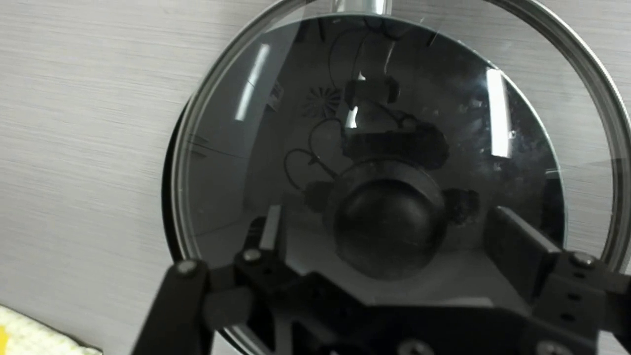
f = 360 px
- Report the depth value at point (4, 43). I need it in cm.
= 37.7
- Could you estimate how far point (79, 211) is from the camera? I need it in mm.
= 398
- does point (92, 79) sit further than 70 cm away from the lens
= no
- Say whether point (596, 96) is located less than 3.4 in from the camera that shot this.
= no
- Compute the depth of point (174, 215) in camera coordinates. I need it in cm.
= 22.5
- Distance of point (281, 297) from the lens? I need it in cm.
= 9.3
